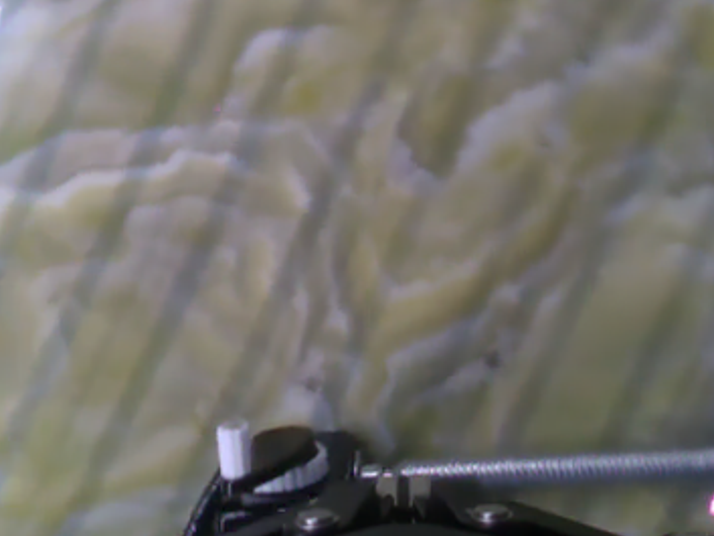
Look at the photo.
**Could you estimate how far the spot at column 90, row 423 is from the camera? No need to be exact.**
16 inches.

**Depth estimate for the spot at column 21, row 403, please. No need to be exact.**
16 inches.

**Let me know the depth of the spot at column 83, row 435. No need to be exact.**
16 inches.

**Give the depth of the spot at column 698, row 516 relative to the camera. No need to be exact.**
15 inches.

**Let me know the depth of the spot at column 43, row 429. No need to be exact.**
16 inches.

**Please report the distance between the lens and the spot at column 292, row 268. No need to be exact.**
15 inches.

